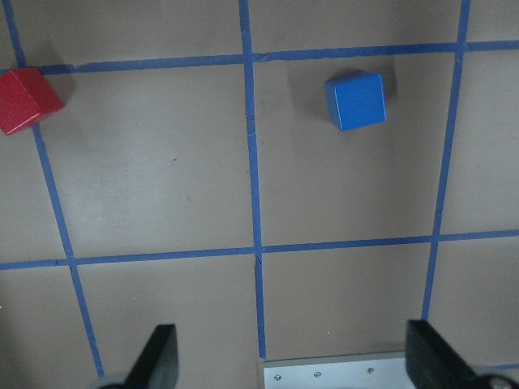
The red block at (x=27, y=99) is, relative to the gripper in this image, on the left.
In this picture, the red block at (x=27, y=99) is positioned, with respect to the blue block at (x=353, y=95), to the left.
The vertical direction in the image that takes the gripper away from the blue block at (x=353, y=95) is down.
